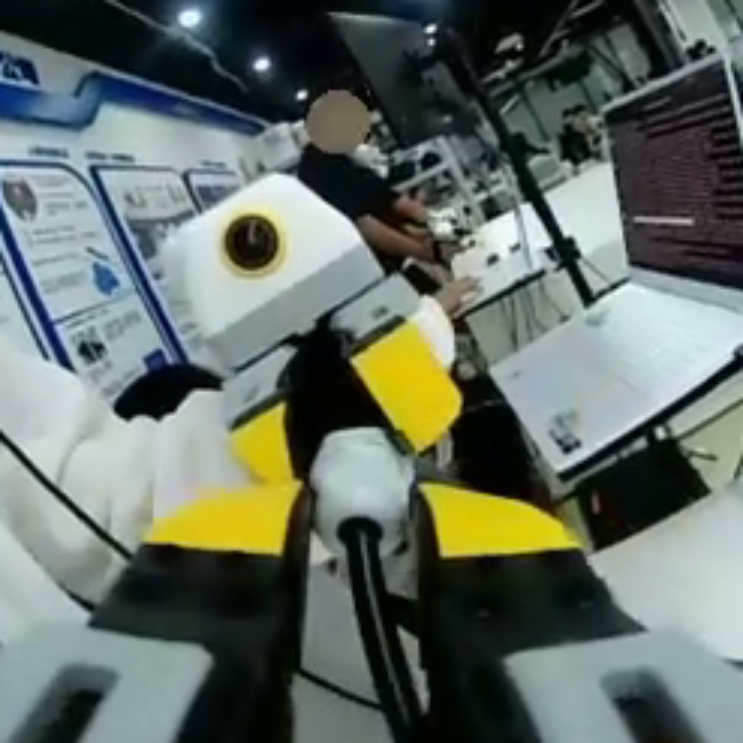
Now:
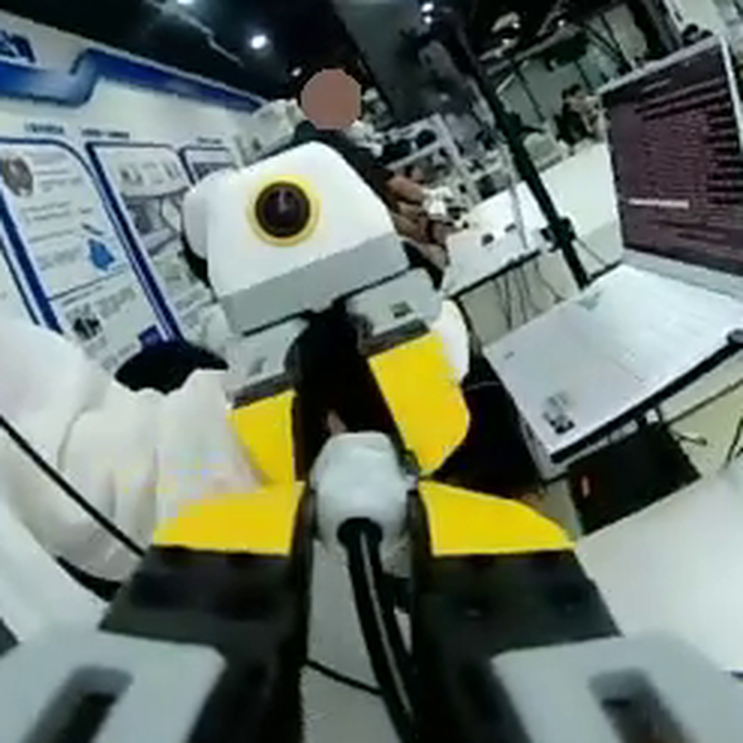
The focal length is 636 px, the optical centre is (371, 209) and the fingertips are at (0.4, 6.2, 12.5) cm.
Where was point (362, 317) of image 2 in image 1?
[347, 328]
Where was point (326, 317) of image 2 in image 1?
[315, 334]
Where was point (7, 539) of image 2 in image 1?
[6, 562]
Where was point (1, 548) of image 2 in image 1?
[0, 571]
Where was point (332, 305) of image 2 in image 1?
[319, 322]
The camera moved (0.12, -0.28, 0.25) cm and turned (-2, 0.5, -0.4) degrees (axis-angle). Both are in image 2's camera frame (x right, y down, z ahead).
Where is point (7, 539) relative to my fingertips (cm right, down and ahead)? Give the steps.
Same point in image 1: (6, 562)
Lens distortion: too large to triangulate
Estimated depth ≈ 25.0 cm
Right of the camera ≈ -18.4 cm
Down from the camera ≈ 16.7 cm
From the fingertips = (right, down, depth) − fingertips = (-18.4, 16.7, 25.0) − (0.4, 6.2, 12.5) = (-18.8, 10.5, 12.5) cm
If I closed now, would that point be between the fingertips? no
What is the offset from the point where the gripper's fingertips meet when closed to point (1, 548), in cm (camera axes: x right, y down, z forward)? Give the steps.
Same point in image 1: (0, 571)
Lens distortion: too large to triangulate
Estimated depth ≈ 24.3 cm
Right of the camera ≈ -18.4 cm
Down from the camera ≈ 16.9 cm
From the fingertips = (right, down, depth) − fingertips = (-18.4, 16.9, 24.3) − (0.4, 6.2, 12.5) = (-18.8, 10.7, 11.8) cm
If I closed now, would that point be between the fingertips? no
